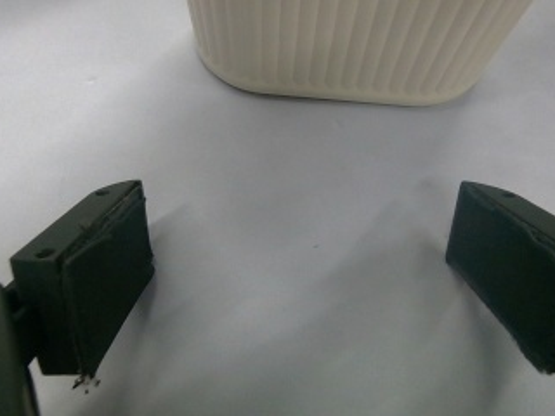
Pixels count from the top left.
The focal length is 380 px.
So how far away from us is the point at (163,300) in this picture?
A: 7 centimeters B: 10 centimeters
B
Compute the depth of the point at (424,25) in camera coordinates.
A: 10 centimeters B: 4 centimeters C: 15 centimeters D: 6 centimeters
A
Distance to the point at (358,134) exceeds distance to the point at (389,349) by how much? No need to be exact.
3 centimeters.
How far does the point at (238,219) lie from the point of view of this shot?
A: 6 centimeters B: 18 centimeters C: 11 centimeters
C
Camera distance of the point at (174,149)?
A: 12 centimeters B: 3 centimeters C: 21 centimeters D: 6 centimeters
A
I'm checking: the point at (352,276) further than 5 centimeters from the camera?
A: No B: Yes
B
